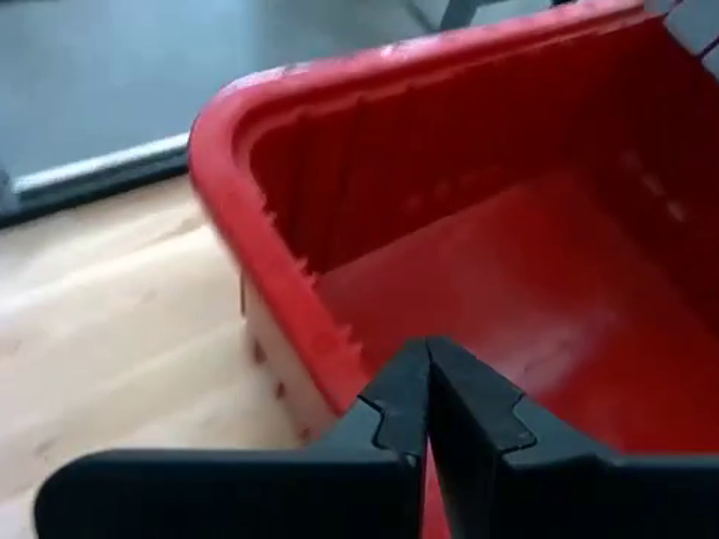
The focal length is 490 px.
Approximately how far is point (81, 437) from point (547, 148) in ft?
1.321

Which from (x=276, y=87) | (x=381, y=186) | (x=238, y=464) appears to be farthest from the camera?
(x=381, y=186)

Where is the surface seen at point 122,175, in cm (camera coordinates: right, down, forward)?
(-18.8, -7.4, 39.4)

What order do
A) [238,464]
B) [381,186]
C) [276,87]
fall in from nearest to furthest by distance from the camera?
[238,464] < [276,87] < [381,186]

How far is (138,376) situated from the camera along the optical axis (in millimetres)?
336

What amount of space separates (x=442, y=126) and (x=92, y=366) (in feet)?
0.912

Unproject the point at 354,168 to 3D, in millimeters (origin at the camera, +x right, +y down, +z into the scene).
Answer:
(-3, -57, 276)

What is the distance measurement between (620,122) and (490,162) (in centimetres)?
12.6

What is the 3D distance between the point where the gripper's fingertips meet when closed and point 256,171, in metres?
0.149

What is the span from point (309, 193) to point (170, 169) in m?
0.190

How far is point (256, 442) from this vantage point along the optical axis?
33.0 cm

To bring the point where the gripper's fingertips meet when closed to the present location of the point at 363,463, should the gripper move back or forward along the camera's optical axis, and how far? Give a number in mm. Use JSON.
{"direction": "back", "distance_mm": 74}

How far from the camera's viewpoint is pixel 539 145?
0.387 metres

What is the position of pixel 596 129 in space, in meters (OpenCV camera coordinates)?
(0.203, -0.120, 0.403)

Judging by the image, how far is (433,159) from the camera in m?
0.316

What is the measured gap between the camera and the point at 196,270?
0.381 m

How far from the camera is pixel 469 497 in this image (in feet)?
0.228

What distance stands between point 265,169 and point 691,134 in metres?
0.325

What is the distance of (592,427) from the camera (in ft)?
1.179

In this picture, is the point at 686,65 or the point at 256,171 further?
the point at 686,65

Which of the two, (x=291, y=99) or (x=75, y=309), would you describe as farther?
(x=75, y=309)

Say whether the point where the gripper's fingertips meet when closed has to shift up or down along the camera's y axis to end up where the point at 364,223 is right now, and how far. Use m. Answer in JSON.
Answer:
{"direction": "up", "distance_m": 0.052}

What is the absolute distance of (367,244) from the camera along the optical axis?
371 millimetres

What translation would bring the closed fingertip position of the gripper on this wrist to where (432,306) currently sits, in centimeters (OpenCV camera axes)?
(4.2, 0.9, 27.0)

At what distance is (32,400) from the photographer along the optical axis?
316 millimetres

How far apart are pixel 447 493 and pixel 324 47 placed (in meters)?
1.922

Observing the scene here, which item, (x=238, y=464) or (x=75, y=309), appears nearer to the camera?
(x=238, y=464)
